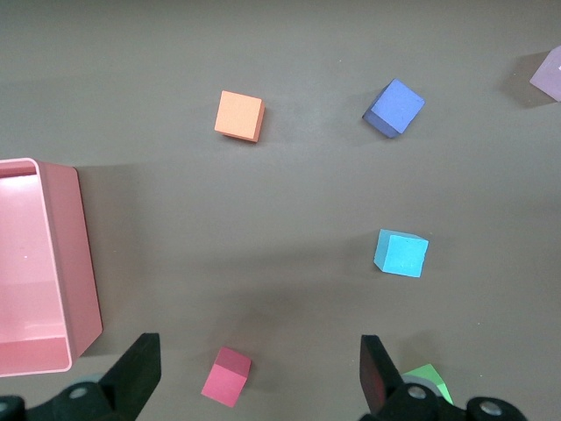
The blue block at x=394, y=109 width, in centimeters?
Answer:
6.2
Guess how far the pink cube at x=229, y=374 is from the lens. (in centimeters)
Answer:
54.3
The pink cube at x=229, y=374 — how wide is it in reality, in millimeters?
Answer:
56
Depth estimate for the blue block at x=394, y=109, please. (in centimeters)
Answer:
49.5
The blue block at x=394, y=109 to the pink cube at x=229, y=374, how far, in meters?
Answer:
0.484
